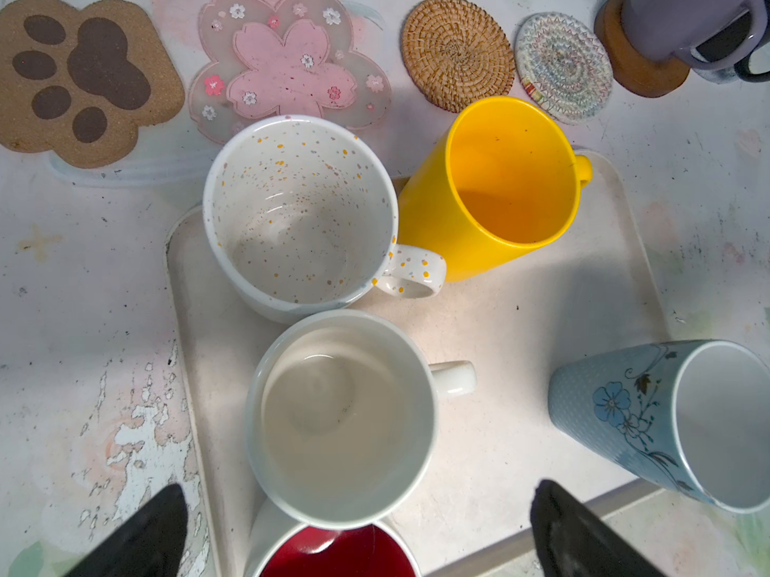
[INFO] the speckled cream mug at 299,191 distance (gripper tips): 18 centimetres.
[INFO] closer object to fingertips the brown disc at 456,47 vs the light blue mug at 725,431: The light blue mug.
